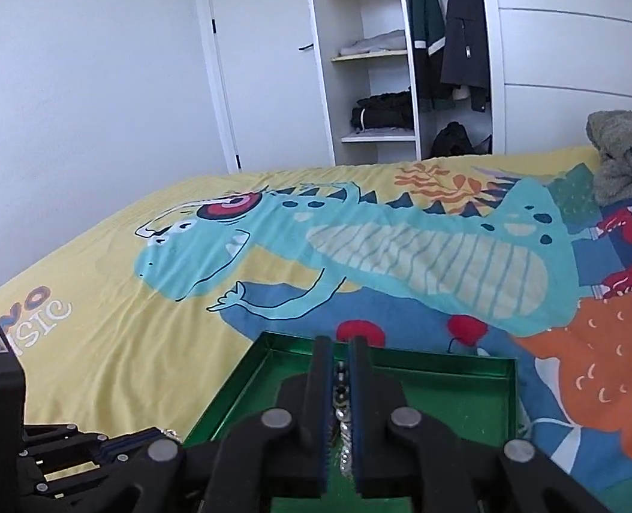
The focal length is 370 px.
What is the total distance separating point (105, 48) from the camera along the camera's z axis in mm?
1602

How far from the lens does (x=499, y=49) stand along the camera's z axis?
1.072 m

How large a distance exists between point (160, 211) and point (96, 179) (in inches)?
41.39

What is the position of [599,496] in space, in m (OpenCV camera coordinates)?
(0.230, 0.205, 0.187)

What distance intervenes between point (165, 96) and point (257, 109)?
630 mm

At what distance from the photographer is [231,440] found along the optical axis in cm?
7.2

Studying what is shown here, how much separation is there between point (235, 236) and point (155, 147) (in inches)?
65.67

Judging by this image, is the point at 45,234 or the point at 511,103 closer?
the point at 511,103

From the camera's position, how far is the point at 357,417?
3.28 inches

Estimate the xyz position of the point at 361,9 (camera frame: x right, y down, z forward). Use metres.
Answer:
(0.225, -1.343, 1.663)

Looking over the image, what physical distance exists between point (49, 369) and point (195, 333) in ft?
0.919

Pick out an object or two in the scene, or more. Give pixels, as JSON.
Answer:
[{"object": "silver chain necklace", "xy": [343, 420]}]

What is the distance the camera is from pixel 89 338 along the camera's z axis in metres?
0.535

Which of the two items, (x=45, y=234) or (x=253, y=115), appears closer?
(x=45, y=234)

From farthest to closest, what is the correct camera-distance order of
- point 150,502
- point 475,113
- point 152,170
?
point 152,170 → point 475,113 → point 150,502

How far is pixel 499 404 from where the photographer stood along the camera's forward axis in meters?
0.322

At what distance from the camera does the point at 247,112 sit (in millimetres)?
2367

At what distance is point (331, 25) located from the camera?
1432 millimetres
